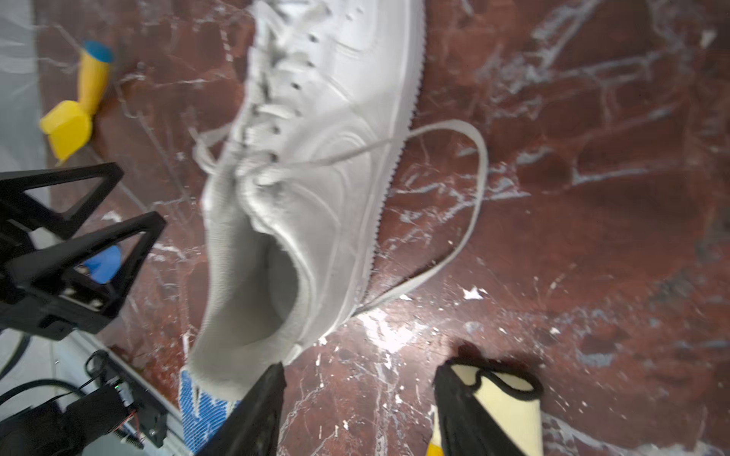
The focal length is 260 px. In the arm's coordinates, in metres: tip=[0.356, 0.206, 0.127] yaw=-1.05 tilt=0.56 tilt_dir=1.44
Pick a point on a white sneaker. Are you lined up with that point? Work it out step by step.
White sneaker: pixel (302, 171)
Where the gripper would land: (419, 281)
Offset right in the image ≈ -0.043 m
Offset up in the image ≈ 0.072 m
Image right, in the arm's axes = (cos(yaw), sin(yaw)) = (cos(-1.05), sin(-1.05)) = (0.498, -0.867)
Image up, in the arm's axes = (-sin(yaw), cos(yaw)) = (0.867, 0.498)
Move = offset right × image right + offset up × image up = -0.043 × (0.498, -0.867) + 0.072 × (0.867, 0.498) = (0.041, 0.073) m
New position = tip + move = (0.356, 0.206) + (0.041, 0.073) = (0.397, 0.279) m
Length of the move = √(0.041² + 0.073²) = 0.084 m
Lined up (within 0.02 m)? 0.084 ≥ 0.02, so no
